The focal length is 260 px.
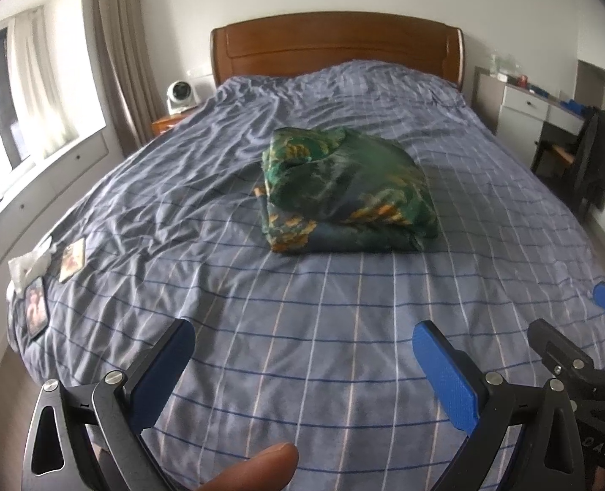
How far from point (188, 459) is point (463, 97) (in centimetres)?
171.6

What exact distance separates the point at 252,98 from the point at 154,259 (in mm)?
1244

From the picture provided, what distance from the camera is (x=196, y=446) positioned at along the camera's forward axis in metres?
0.174

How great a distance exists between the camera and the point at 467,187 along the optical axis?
1.483 ft

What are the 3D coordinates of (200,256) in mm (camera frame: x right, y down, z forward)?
(-148, 15, 365)

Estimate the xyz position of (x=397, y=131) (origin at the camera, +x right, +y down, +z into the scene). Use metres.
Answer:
(0.314, -0.380, 0.773)

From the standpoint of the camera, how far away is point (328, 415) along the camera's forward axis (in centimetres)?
19.0

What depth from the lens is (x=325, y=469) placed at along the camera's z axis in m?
0.152

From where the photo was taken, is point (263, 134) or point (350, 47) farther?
point (350, 47)

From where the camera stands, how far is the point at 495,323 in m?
0.216

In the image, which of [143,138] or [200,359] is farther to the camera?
[143,138]

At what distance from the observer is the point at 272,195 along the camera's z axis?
329 mm

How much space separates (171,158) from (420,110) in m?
1.090

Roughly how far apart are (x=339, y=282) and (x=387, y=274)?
0.186ft

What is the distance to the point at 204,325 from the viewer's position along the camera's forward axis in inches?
10.83

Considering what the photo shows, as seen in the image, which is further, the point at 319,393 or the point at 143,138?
the point at 143,138

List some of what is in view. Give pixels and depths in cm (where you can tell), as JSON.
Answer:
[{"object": "green patterned garment", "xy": [347, 192]}, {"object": "wooden headboard", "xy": [333, 49], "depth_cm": 140.0}, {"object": "tissue", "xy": [37, 272]}, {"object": "bed", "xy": [262, 306], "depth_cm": 28.7}]

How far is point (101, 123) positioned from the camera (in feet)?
4.747
